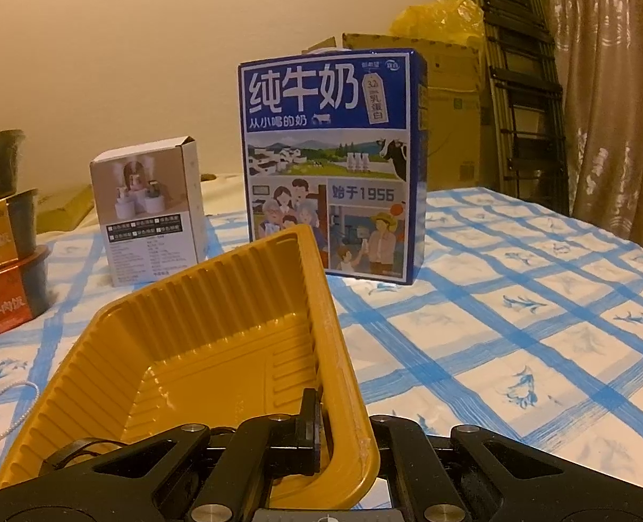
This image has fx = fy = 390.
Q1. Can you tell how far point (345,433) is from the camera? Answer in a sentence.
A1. It's roughly 9.7cm from the lens.

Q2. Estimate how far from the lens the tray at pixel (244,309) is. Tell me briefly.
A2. Roughly 31.4cm.

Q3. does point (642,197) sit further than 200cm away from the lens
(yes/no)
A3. no

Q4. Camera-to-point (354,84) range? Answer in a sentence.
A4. Its depth is about 42.2cm.

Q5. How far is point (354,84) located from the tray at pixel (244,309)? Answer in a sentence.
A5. The distance is about 28.2cm.

